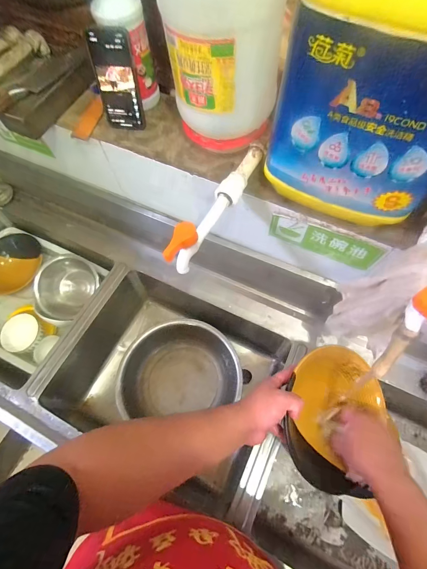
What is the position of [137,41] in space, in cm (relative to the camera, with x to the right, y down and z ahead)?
(-13.3, -42.8, 49.5)

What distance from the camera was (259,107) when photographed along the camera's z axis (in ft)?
1.485

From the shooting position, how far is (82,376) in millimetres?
836

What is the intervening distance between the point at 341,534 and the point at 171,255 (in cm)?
82.4

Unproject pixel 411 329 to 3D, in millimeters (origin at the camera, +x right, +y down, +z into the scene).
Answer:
(245, 56, 347)

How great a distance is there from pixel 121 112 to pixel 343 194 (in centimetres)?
45.9

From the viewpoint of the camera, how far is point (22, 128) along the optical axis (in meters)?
0.568

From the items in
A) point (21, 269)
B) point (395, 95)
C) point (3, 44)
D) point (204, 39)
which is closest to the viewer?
point (395, 95)

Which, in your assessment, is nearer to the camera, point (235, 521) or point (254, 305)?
point (235, 521)

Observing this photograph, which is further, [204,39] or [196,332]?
[196,332]

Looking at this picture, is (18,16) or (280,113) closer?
(280,113)

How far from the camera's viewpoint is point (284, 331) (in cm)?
70.2

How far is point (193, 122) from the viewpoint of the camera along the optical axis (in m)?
0.500

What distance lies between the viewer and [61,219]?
2.955 ft

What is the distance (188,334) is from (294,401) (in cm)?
57.4

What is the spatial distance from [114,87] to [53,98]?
170 mm

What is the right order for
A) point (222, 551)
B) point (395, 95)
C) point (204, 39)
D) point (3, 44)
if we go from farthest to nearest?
1. point (3, 44)
2. point (204, 39)
3. point (222, 551)
4. point (395, 95)

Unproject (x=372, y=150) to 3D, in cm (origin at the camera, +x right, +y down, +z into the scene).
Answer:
(18.8, -15.8, 33.1)

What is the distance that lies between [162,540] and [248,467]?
0.304 metres

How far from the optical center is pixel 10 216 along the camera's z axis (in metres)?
0.951

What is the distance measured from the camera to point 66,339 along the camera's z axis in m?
0.731

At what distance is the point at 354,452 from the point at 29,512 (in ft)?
1.401

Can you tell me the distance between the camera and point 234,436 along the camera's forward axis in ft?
1.263
